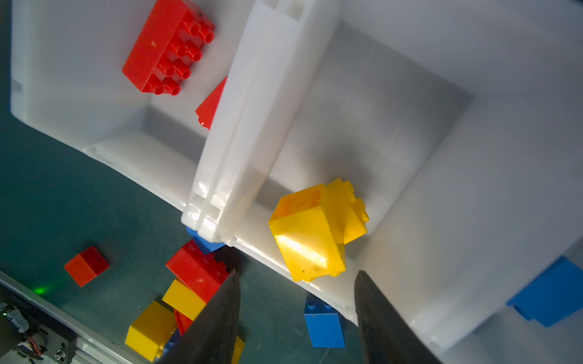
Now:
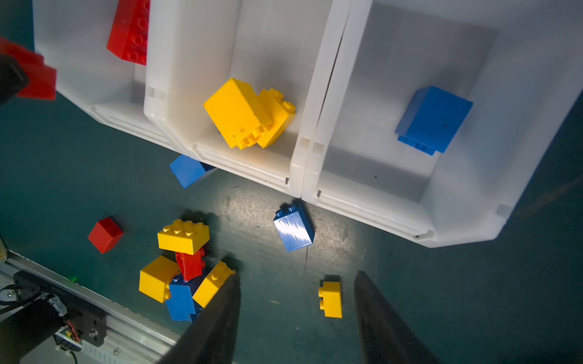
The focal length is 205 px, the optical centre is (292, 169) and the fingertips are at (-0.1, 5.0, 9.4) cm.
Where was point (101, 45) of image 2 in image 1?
[116, 67]
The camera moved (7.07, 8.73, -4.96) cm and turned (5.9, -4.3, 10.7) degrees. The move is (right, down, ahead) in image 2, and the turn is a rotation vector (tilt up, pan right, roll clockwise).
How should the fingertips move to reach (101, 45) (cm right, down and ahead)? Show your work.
Same point in image 1: (116, 67)
Lens distortion: small
With the camera's turn undone = (116, 67) rotated by (-5.9, 4.3, -10.7) degrees = (134, 126)
Disparity in y = 126 - 45 = 81 px
Pixels from centre = 126 - 169 = -43 px
Depth = (focal length × move down - pixels from centre × move ahead) / disparity = (205 × 8.73 - (-43) × (-4.96)) / 81 = (1789.65 - 213.28) / 81 = 1576.37 / 81 = 19.5 cm
Right of the camera ≈ -18.3 cm
Down from the camera ≈ -11.1 cm
From the fingertips = (right, down, depth) - fingertips = (-18.3, -11.1, 19.5) - (-0.1, 5.0, 9.4) = (-18.2, -16.1, 10.1) cm
Is that point where the fingertips would close? no
